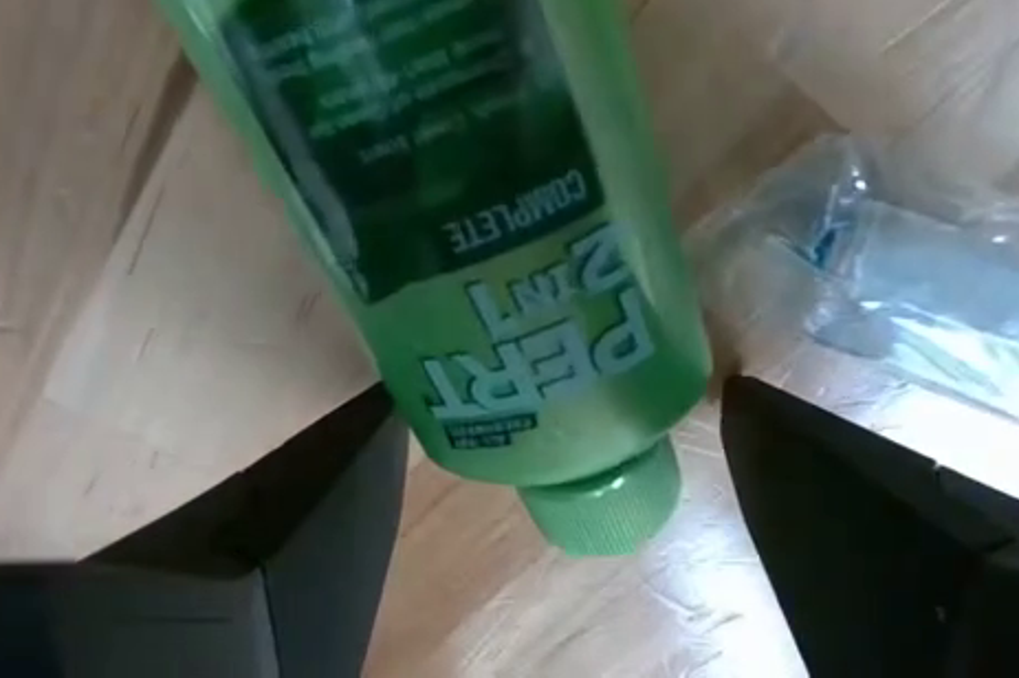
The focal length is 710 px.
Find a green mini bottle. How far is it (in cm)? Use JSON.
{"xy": [395, 9], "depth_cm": 5.9}
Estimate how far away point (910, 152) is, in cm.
9.0
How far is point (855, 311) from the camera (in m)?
0.104
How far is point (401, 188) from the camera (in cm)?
6.7
